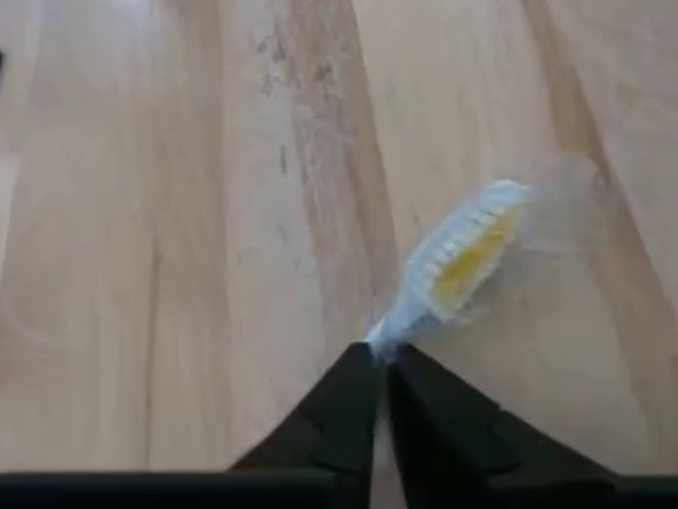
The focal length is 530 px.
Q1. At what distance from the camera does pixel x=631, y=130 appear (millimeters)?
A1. Maybe 108 millimeters.

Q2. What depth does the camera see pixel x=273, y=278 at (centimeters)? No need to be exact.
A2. Maybe 13 centimeters.

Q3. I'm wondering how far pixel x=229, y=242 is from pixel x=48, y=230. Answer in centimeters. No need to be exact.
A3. approx 8 centimeters

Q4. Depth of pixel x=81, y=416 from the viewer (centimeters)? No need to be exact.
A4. About 14 centimeters from the camera.

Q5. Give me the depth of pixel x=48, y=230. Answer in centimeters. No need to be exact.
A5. Looks like 18 centimeters.

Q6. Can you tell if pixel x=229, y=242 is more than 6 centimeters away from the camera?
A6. yes

